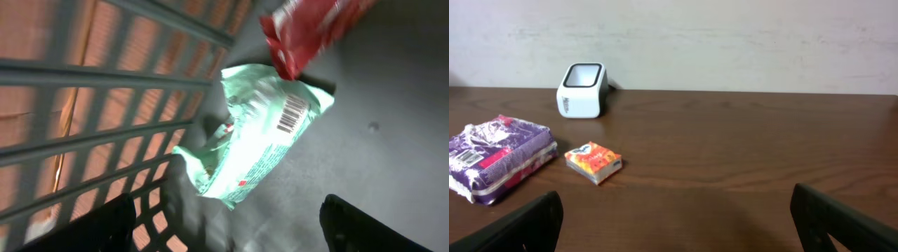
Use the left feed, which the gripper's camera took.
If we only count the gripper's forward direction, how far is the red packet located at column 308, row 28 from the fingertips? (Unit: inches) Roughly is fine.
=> 3 in
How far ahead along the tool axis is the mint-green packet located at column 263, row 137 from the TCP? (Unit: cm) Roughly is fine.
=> 6 cm
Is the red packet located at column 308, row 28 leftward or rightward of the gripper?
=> right
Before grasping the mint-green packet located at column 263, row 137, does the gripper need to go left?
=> no
